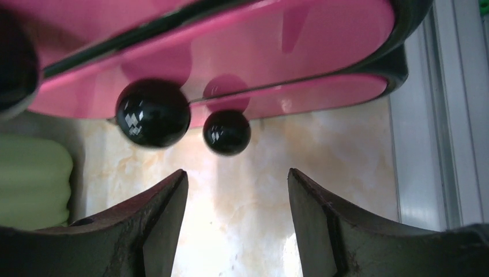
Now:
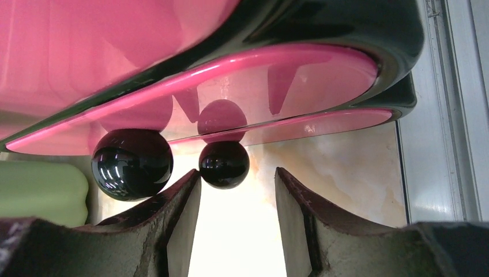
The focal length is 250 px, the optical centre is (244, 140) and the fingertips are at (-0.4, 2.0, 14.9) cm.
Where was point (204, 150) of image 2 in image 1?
[209, 118]
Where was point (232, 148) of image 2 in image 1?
[236, 116]
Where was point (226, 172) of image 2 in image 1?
[229, 139]
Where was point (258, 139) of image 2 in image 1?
[260, 112]
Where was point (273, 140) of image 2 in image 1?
[273, 114]
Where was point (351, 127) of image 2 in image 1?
[348, 100]
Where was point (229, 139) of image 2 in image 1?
[233, 106]
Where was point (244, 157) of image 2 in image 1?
[247, 126]
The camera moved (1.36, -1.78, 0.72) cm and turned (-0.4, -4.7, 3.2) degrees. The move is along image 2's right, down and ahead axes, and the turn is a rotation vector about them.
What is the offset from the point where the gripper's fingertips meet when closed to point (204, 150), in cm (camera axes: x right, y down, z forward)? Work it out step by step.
In image 1: (209, 118)
Lens distortion: small
With the camera's turn undone = (209, 118) rotated by (0.4, 4.7, -3.2) degrees = (228, 118)
Parallax in y = 118 - 150 = -32 px
Pixels from centre = 118 - 140 = -22 px
Depth = (focal length · move down - pixels from centre · move ahead) / parallax = (250 · (-1.78) - (-22) · 0.72) / (-32) = (-445 - (-15.84)) / (-32) = -429.16 / (-32) = 13.4 cm
Right of the camera = (x - centre x) · depth / focal length = (204 - 244) · 13.4 / 250 = -2.1 cm
Down from the camera = (y - centre y) · depth / focal length = (150 - 140) · 13.4 / 250 = 0.5 cm
From the fingertips = (right, down, depth) - fingertips = (-2.1, 0.5, 13.4) - (-0.4, 2.0, 14.9) = (-1.7, -1.5, -1.5) cm
Between the fingers? no
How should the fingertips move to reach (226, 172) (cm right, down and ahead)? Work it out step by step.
In image 1: (229, 139)
Lens distortion: small
With the camera's turn undone = (229, 139) rotated by (0.4, 4.7, -3.2) degrees = (249, 138)
Parallax in y = 138 - 172 = -34 px
Pixels from centre = 138 - 140 = -2 px
Depth = (focal length · move down - pixels from centre · move ahead) / parallax = (250 · (-1.78) - (-2) · 0.72) / (-34) = (-445 - (-1.44)) / (-34) = -443.56 / (-34) = 13.0 cm
Right of the camera = (x - centre x) · depth / focal length = (226 - 244) · 13.0 / 250 = -0.9 cm
Down from the camera = (y - centre y) · depth / focal length = (172 - 140) · 13.0 / 250 = 1.7 cm
From the fingertips = (right, down, depth) - fingertips = (-0.9, 1.7, 13.0) - (-0.4, 2.0, 14.9) = (-0.5, -0.3, -1.9) cm
Between the fingers? maybe
